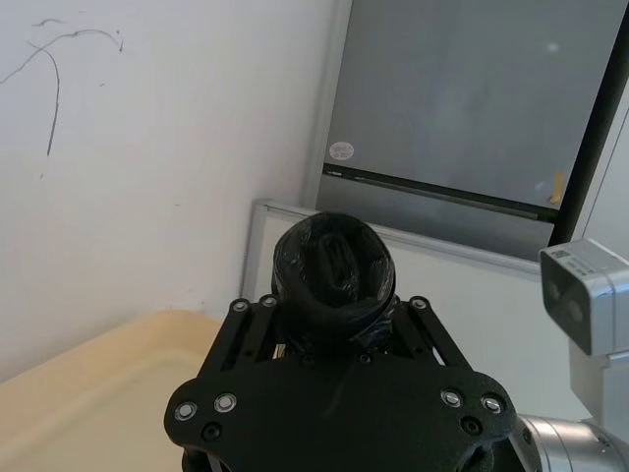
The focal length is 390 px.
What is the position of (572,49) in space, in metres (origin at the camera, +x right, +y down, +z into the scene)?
(0.619, -0.448, 0.914)

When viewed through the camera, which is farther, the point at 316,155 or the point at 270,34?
the point at 316,155

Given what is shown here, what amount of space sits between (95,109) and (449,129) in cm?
85.1

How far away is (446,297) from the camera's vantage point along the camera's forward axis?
2.714 feet

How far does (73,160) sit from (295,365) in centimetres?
44.6

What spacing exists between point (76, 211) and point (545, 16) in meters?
1.073

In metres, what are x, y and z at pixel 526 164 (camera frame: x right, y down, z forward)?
(0.555, -0.189, 0.999)

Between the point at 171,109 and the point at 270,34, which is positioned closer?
the point at 171,109

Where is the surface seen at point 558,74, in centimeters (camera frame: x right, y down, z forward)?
(59.8, -39.7, 93.2)

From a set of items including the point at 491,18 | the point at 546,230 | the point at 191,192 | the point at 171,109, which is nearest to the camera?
the point at 171,109

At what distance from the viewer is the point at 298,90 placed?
0.914 m

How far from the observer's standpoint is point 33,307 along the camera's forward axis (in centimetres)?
46.1

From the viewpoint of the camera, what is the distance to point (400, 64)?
101.1 cm

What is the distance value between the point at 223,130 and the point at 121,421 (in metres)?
0.482

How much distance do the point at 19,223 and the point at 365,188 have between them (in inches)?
33.54

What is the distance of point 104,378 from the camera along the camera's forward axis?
534mm

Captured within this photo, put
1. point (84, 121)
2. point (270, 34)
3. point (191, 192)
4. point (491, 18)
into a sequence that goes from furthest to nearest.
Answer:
point (491, 18)
point (270, 34)
point (191, 192)
point (84, 121)

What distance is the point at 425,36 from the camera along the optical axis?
38.63 inches

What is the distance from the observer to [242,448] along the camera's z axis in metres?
0.098

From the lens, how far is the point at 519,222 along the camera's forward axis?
1.040m

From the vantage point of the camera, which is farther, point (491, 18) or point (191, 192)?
point (491, 18)

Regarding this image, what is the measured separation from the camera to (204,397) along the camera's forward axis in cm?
11.3

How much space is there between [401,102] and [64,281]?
0.881 metres
